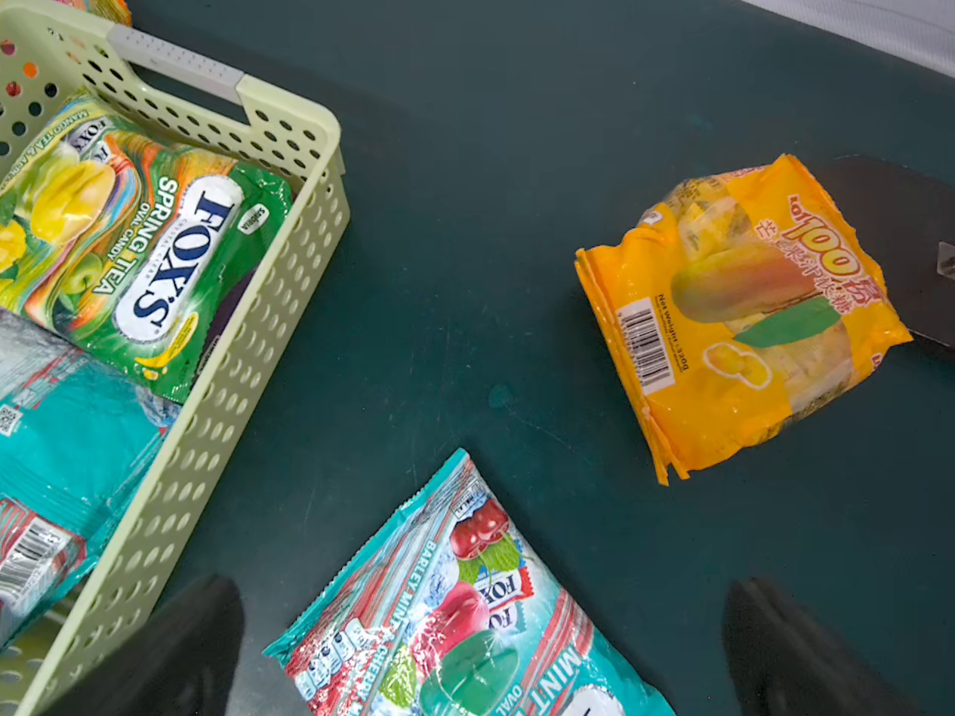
In the left-right direction, the yellow bag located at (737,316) is displaced from the claw by 0.150 m right.
From where the picture was taken, the yellow bag is about 0.295 m away.
